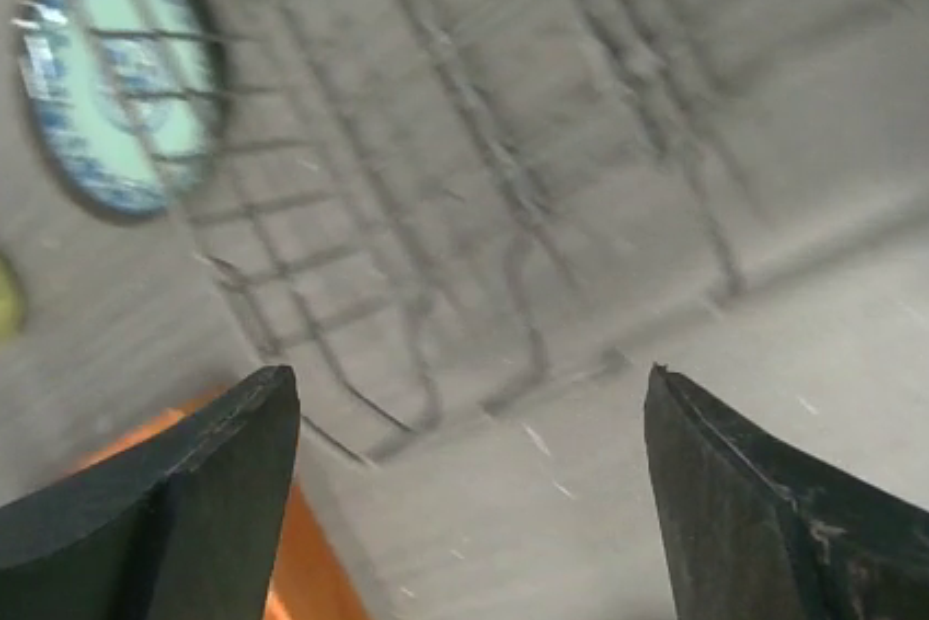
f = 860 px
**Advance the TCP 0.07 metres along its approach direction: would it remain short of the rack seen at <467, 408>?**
Yes

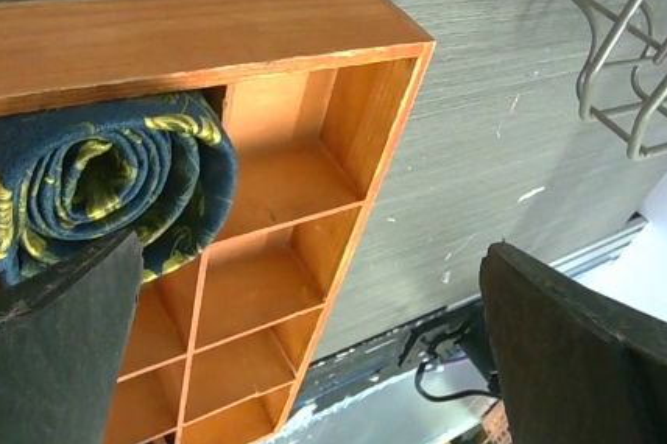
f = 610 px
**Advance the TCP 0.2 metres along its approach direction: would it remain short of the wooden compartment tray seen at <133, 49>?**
No

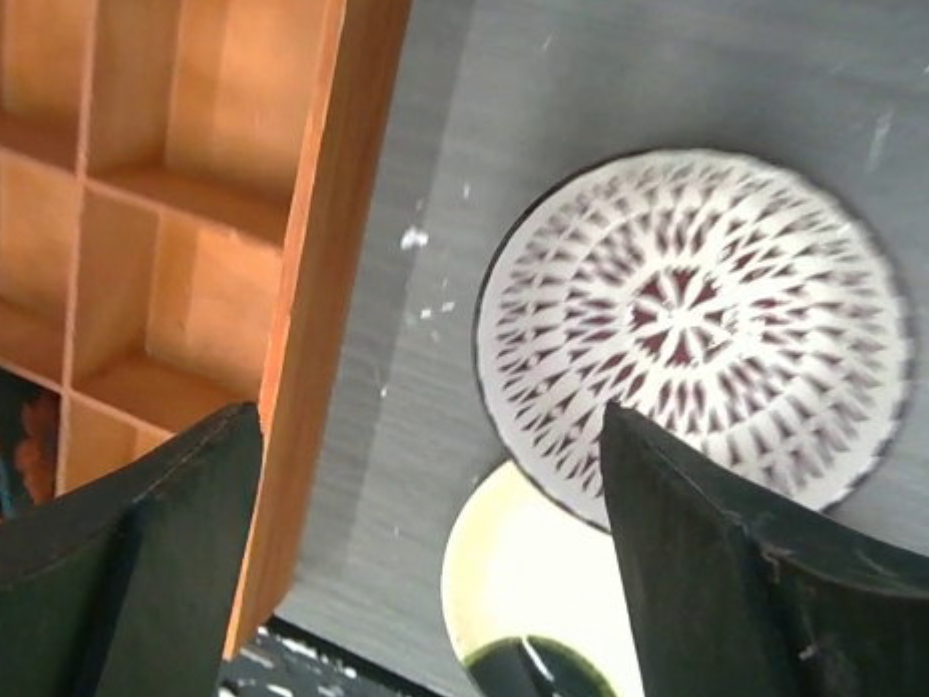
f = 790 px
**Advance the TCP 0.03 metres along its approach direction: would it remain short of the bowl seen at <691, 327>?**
Yes

